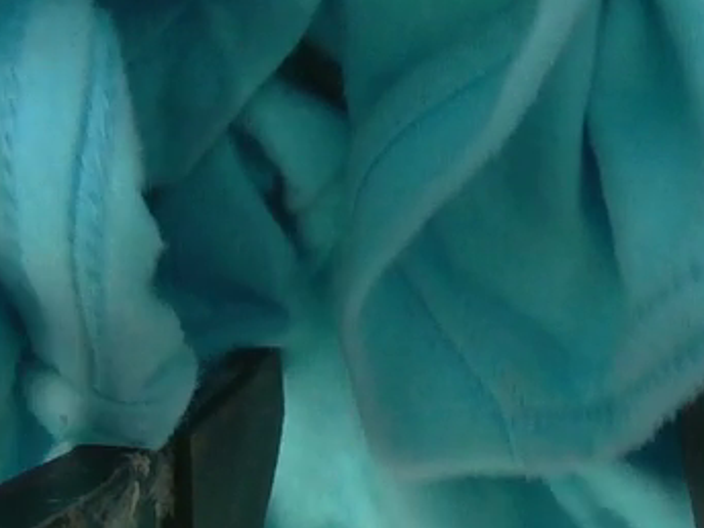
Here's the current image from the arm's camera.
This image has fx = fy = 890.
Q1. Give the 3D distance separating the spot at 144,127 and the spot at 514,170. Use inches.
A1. 1.9 inches

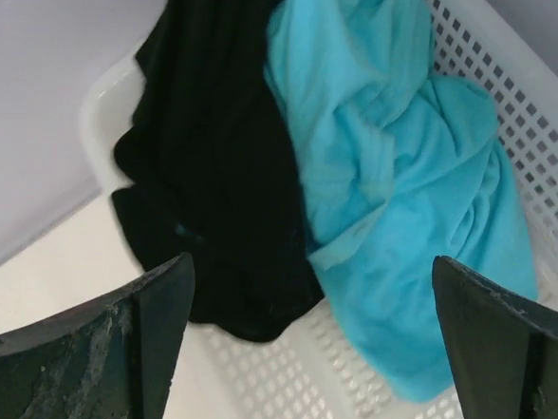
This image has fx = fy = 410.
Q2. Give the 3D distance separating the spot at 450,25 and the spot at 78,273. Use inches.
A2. 14.8 inches

